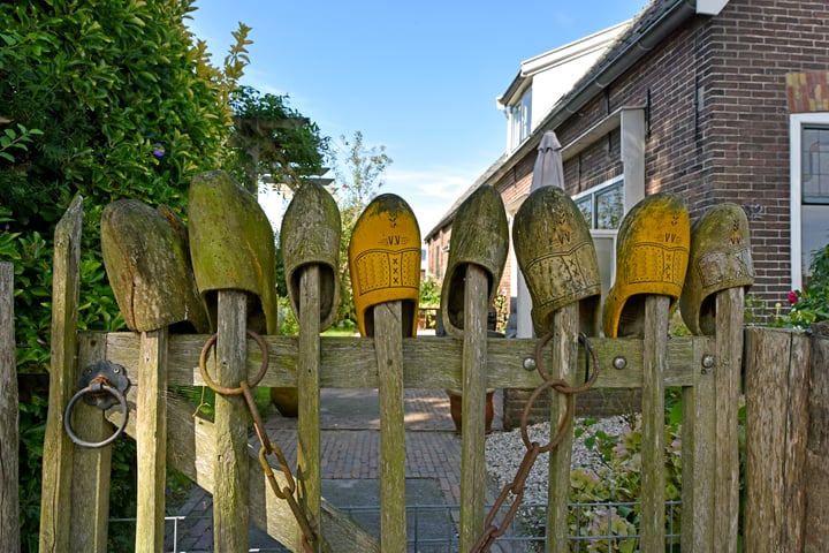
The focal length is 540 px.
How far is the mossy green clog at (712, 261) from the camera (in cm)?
131.2
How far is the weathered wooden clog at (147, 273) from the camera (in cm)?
117.3
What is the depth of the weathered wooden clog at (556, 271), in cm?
123.4
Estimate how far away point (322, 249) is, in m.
1.187
